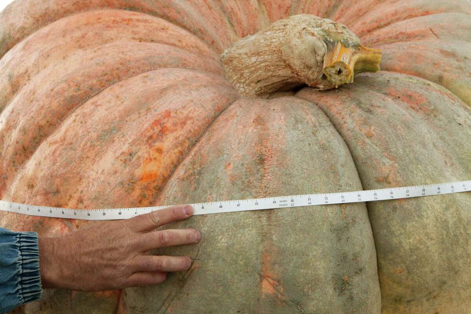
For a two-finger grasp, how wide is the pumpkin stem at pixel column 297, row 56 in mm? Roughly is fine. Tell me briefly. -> About 115 mm.
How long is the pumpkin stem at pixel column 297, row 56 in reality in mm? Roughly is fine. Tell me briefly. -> Approximately 260 mm.
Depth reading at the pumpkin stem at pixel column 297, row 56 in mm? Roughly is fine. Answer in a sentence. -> I'd say 938 mm.
